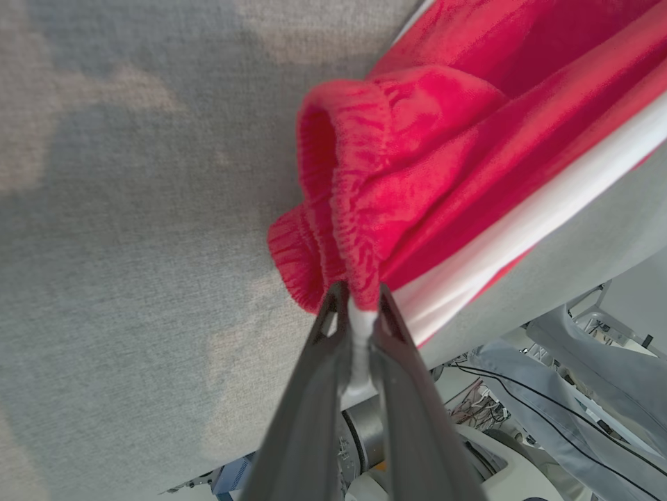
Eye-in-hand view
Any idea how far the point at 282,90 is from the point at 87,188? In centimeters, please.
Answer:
Straight line: 6.6 centimeters.
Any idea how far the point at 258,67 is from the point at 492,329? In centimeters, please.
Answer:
Straight line: 28.4 centimeters.
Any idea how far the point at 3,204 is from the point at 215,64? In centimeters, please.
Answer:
Straight line: 7.1 centimeters.
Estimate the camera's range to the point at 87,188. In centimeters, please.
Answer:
10.7 centimeters or so.
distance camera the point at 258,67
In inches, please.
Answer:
It's 4.4 inches away.
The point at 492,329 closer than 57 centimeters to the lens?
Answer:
yes
